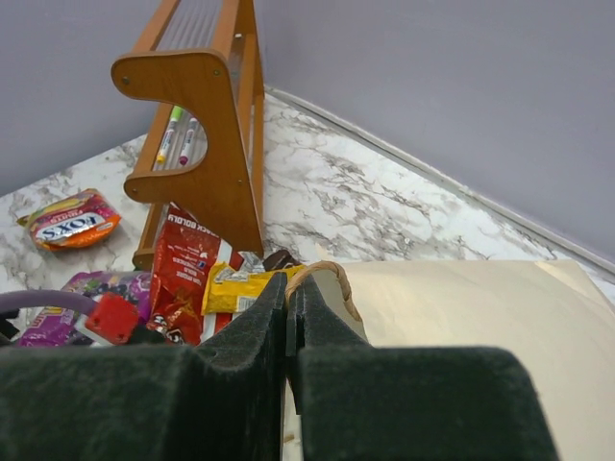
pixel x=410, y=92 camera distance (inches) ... 26
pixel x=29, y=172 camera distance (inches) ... 29
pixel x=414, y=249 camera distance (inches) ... 22
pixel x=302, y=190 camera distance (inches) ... 27
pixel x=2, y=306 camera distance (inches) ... 10
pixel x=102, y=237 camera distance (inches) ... 22
